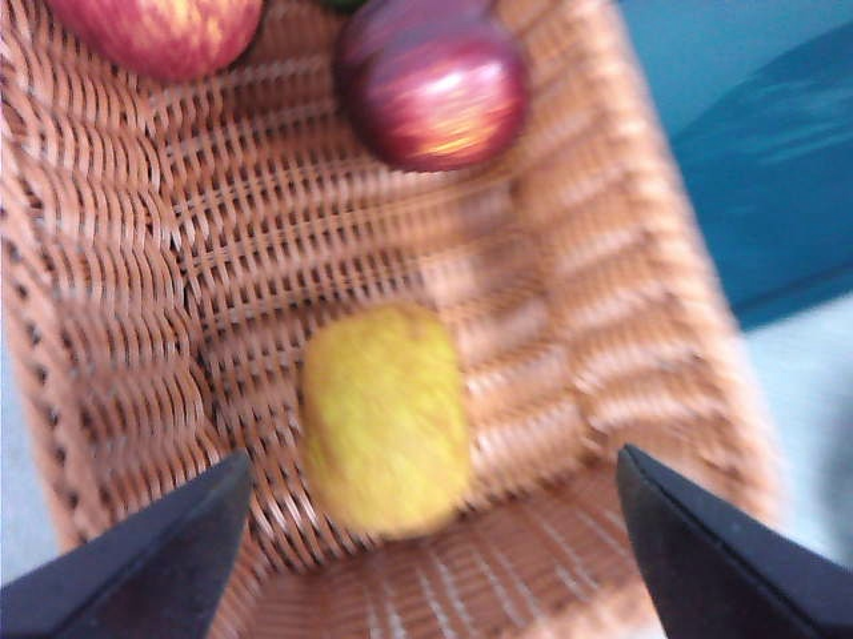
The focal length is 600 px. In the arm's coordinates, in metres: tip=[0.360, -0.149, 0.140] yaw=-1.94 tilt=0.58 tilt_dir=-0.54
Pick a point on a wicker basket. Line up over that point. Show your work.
Wicker basket: pixel (191, 225)
Spot straight below the gripper: (419, 462)
Gap right in the picture ≈ -0.081 m
Gap up in the picture ≈ 0.084 m
Picture right, in the arm's axes = (cos(yaw), sin(yaw)) = (cos(-1.94), sin(-1.94)) = (-0.361, -0.933)
Picture up, in the arm's axes = (-sin(yaw), cos(yaw)) = (0.933, -0.361)
Move = gap right × picture right + gap up × picture up = -0.081 × (-0.361, -0.933) + 0.084 × (0.933, -0.361) = (0.108, 0.045) m
Target = tip + move = (0.360, -0.149) + (0.108, 0.045) = (0.468, -0.104) m
Distance to move = √(0.108² + 0.045²) = 0.117 m
Lined up already (within 0.02 m)? 0.117 ≥ 0.02, so no
